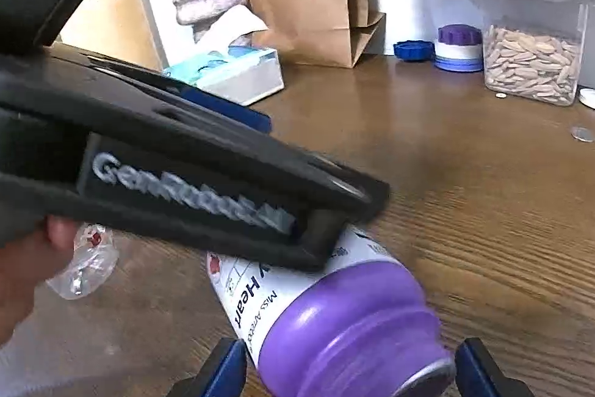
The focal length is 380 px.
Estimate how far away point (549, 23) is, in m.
0.28
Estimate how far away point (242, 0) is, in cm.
48.3
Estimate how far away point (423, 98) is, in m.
0.35
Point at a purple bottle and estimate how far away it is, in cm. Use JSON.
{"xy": [344, 342], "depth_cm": 9.2}
